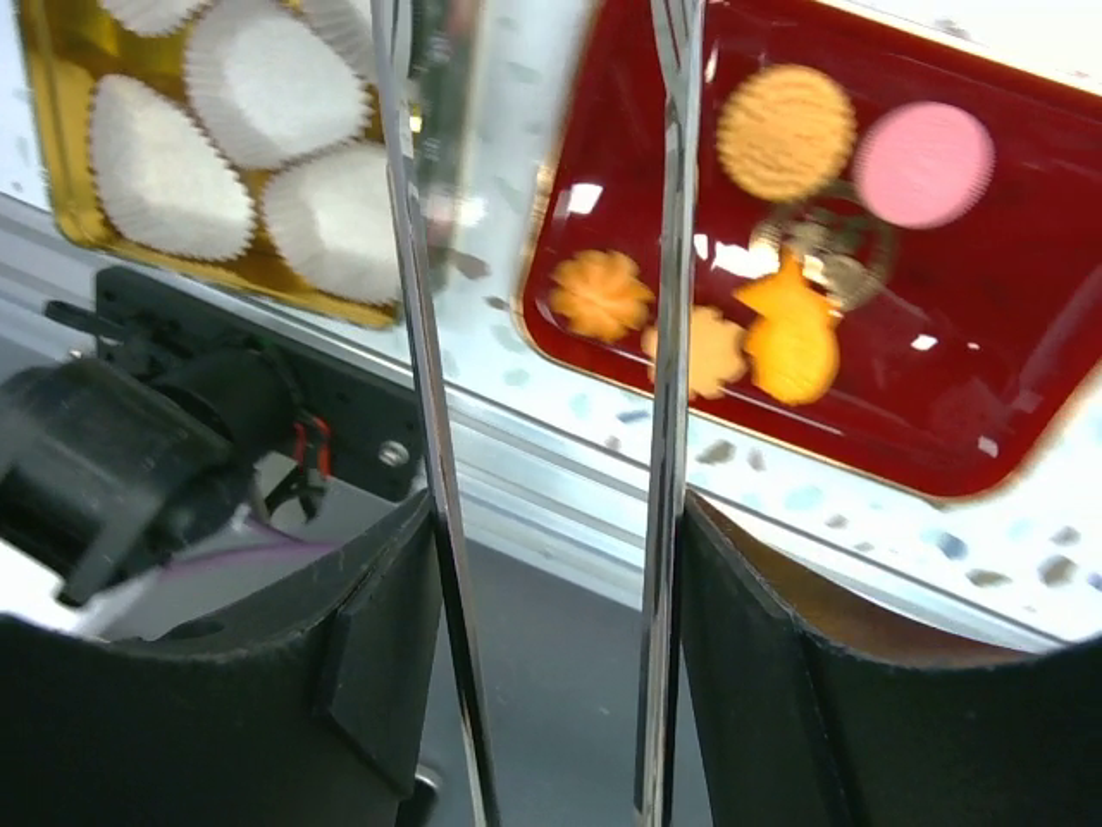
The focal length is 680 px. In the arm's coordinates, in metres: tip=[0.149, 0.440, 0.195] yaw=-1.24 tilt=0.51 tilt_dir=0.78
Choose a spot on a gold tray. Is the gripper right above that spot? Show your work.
Gold tray: at (74, 43)
Spot straight below the gripper: (653, 308)
Error right in the image ≈ -0.243 m
Error up in the image ≈ 0.108 m
Image right, in the arm's axes = (cos(yaw), sin(yaw)) = (cos(-1.24), sin(-1.24)) = (0.325, -0.946)
Image up, in the arm's axes = (-sin(yaw), cos(yaw)) = (0.946, 0.325)
Move = error right × image right + error up × image up = -0.243 × (0.325, -0.946) + 0.108 × (0.946, 0.325) = (0.023, 0.265) m
New position = tip + move = (0.149, 0.440) + (0.023, 0.265) = (0.172, 0.705) m
Distance to move = √(0.023² + 0.265²) = 0.266 m
Lined up (within 0.02 m)? 0.266 ≥ 0.02, so no
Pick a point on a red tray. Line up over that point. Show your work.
Red tray: at (970, 352)
Spot straight below the gripper: (653, 308)
Error right in the image ≈ 0.136 m
Error up in the image ≈ -0.014 m
Image right, in the arm's axes = (cos(yaw), sin(yaw)) = (cos(-1.24), sin(-1.24)) = (0.325, -0.946)
Image up, in the arm's axes = (-sin(yaw), cos(yaw)) = (0.946, 0.325)
Move = error right × image right + error up × image up = 0.136 × (0.325, -0.946) + (-0.014) × (0.946, 0.325) = (0.031, -0.133) m
New position = tip + move = (0.149, 0.440) + (0.031, -0.133) = (0.180, 0.307) m
Distance to move = √(0.031² + (-0.133)²) = 0.137 m
Lined up to begin with (within 0.02 m)? 0.137 ≥ 0.02, so no
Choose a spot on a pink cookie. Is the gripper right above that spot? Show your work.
Pink cookie: at (923, 162)
Spot straight below the gripper: (653, 308)
Error right in the image ≈ 0.099 m
Error up in the image ≈ 0.063 m
Image right, in the arm's axes = (cos(yaw), sin(yaw)) = (cos(-1.24), sin(-1.24)) = (0.325, -0.946)
Image up, in the arm's axes = (-sin(yaw), cos(yaw)) = (0.946, 0.325)
Move = error right × image right + error up × image up = 0.099 × (0.325, -0.946) + 0.063 × (0.946, 0.325) = (0.092, -0.073) m
New position = tip + move = (0.149, 0.440) + (0.092, -0.073) = (0.241, 0.367) m
Distance to move = √(0.092² + (-0.073)²) = 0.117 m
Lined up (within 0.02 m)? 0.117 ≥ 0.02, so no
